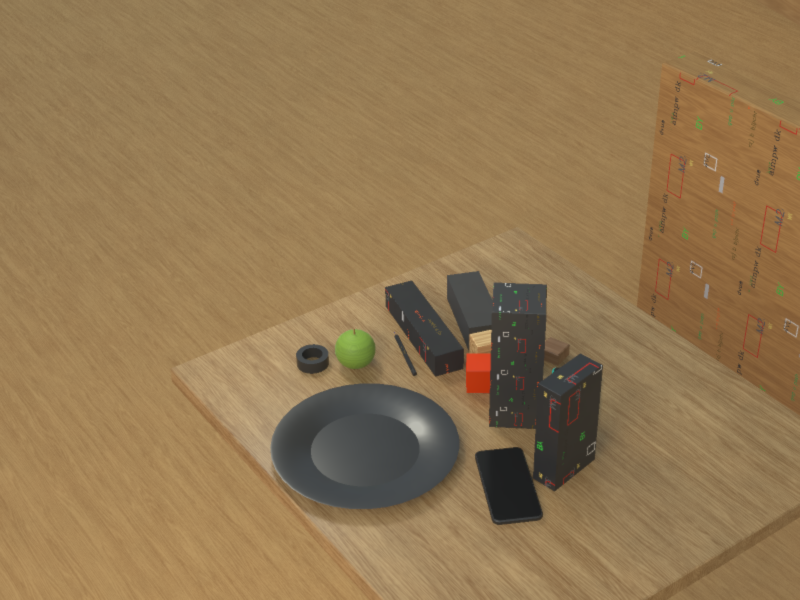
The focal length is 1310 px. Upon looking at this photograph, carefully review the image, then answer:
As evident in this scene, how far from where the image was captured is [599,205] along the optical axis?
396.8 centimetres

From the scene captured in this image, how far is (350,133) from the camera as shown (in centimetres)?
437.8

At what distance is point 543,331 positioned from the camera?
1.787 m

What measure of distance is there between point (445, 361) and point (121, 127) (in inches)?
108.21

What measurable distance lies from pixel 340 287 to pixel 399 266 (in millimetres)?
192

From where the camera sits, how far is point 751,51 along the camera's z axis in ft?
15.899

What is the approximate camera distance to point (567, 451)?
1.761 meters

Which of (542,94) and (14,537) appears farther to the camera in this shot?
(542,94)

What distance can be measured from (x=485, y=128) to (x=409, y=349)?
2.443 m

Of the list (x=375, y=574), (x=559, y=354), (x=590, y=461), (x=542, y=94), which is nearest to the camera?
(x=375, y=574)

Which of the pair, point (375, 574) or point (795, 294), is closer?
point (375, 574)

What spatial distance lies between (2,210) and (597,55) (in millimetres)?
2212

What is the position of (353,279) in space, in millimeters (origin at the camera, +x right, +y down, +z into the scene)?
(-130, -57, 3667)

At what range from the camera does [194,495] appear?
2.966 m

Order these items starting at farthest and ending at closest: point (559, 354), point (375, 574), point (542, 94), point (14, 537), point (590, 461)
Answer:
point (542, 94), point (14, 537), point (559, 354), point (590, 461), point (375, 574)

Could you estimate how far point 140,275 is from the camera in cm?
370.3

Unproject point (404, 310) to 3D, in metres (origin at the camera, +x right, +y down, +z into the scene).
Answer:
(0.007, 0.017, 2.067)

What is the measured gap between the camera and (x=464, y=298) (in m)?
2.081

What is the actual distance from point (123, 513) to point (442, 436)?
4.236 ft

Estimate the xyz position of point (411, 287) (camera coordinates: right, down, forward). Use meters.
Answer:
(0.019, -0.020, 2.119)

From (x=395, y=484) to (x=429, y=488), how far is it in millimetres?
50

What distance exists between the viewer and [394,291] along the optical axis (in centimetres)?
211.0
